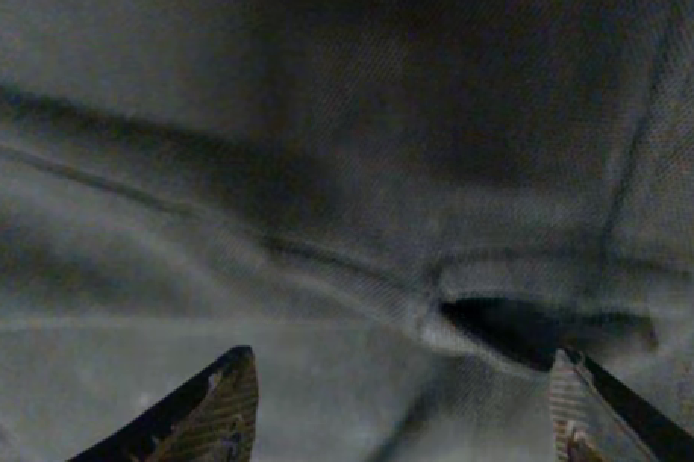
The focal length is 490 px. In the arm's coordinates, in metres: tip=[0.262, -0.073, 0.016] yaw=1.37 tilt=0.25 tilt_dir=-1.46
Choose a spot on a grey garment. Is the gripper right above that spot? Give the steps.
Grey garment: pixel (379, 132)
Where the gripper would land: (426, 311)
Error right in the image ~ -0.014 m
Error up in the image ~ 0.038 m
Image right, in the arm's axes = (cos(yaw), sin(yaw)) = (cos(1.37), sin(1.37)) = (0.199, 0.980)
Image up, in the arm's axes = (-sin(yaw), cos(yaw)) = (-0.980, 0.199)
Move = error right * image right + error up * image up = -0.014 * (0.199, 0.980) + 0.038 * (-0.980, 0.199) = (-0.040, -0.006) m
New position = tip + move = (0.262, -0.073) + (-0.040, -0.006) = (0.222, -0.079) m
Length of the move = sqrt((-0.040)**2 + (-0.006)**2) = 0.040 m
Lined up (within 0.02 m)? 0.040 >= 0.02, so no
